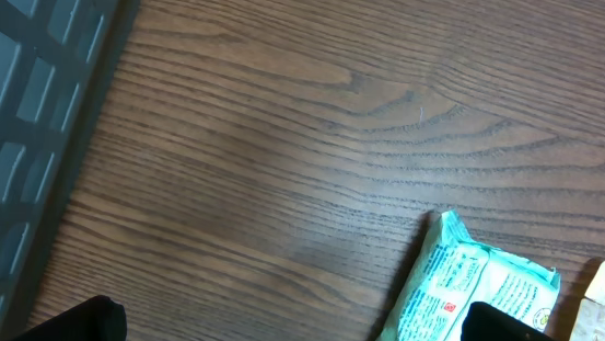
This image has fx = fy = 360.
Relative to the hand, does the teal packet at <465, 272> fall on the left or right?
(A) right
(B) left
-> A
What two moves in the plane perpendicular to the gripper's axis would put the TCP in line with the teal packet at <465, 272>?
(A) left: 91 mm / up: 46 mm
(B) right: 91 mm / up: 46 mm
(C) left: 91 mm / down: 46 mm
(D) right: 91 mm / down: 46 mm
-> D
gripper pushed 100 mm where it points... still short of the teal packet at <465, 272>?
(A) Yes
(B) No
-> B
